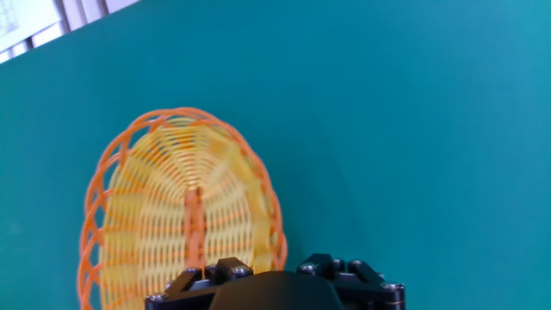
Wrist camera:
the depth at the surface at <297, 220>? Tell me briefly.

Estimated at 305 mm.

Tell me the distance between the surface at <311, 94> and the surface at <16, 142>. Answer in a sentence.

My estimate is 267 mm.

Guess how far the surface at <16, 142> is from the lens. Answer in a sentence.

I'd estimate 351 mm.

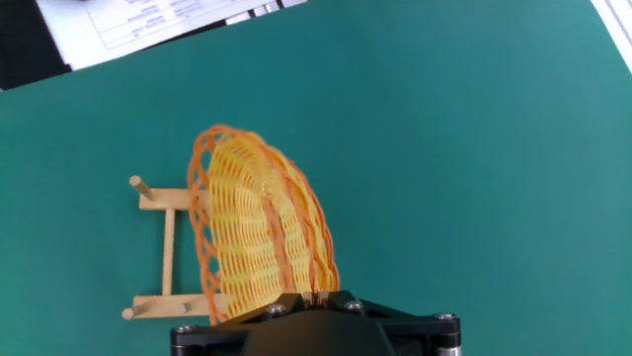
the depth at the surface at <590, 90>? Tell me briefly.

Estimated at 431 mm.

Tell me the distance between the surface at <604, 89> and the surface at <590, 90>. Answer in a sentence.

My estimate is 16 mm.

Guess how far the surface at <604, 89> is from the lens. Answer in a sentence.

I'd estimate 432 mm.

